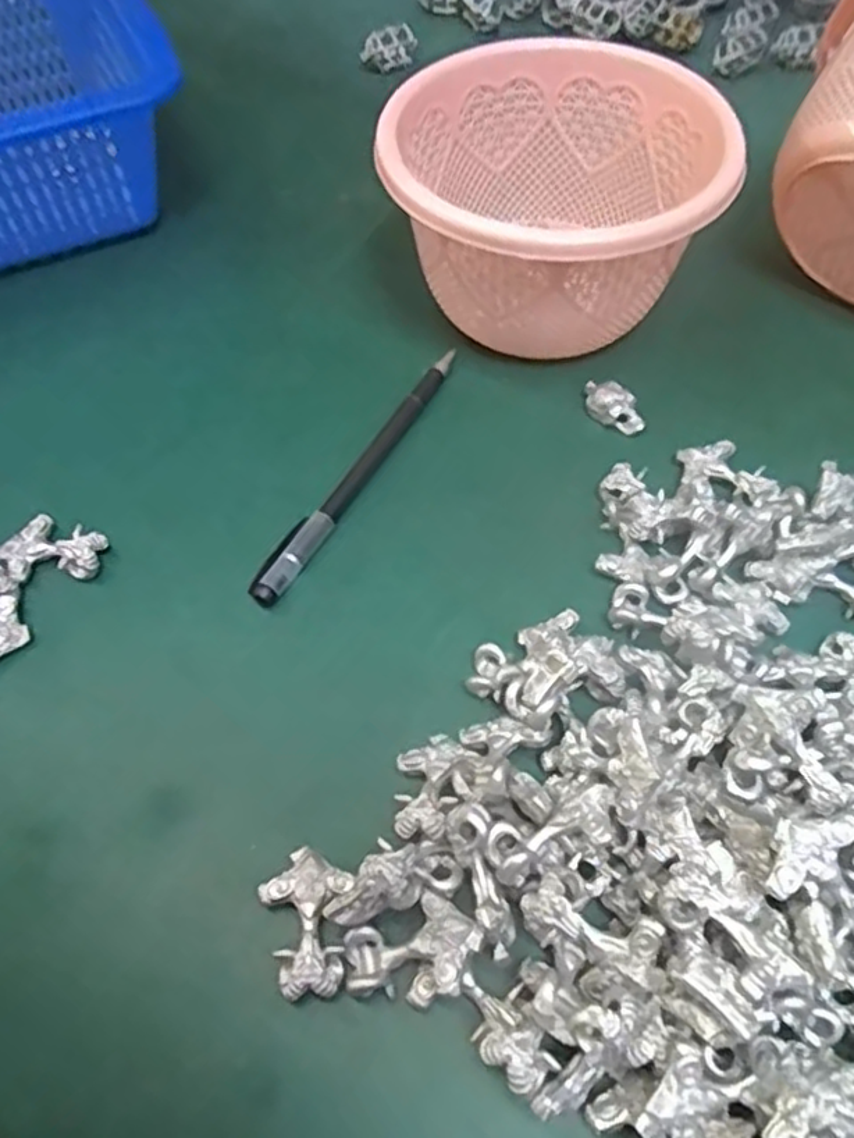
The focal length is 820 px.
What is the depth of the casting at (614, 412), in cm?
36.4
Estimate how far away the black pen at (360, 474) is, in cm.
35.0
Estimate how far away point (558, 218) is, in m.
0.33
